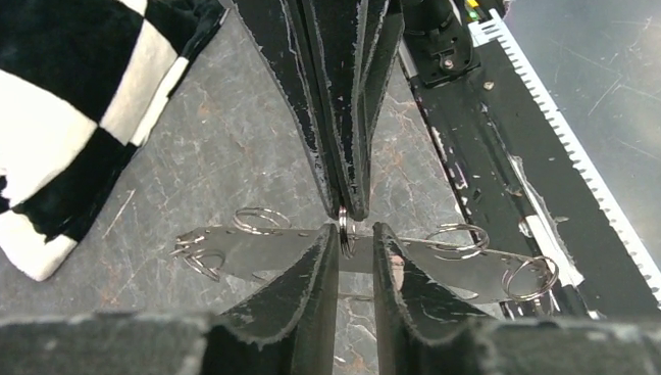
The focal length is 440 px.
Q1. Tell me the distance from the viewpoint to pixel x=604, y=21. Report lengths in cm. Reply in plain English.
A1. That's 46.8 cm.

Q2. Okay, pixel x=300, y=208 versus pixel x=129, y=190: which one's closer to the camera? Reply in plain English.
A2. Pretty sure it's pixel x=300, y=208.

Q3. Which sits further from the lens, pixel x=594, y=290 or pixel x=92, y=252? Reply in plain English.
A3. I'd go with pixel x=92, y=252.

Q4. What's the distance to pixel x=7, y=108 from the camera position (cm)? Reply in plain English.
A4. The camera is 48.4 cm from pixel x=7, y=108.

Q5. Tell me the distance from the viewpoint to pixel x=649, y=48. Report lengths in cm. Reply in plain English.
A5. About 43.7 cm from the camera.

